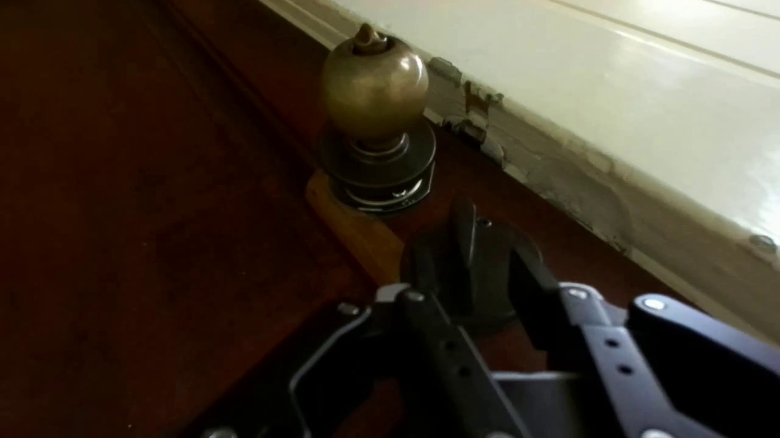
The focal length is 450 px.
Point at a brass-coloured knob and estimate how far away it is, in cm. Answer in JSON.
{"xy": [375, 73], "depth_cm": 20.0}
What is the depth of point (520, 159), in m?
0.256
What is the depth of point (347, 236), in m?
0.247
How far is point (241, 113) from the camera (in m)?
0.357
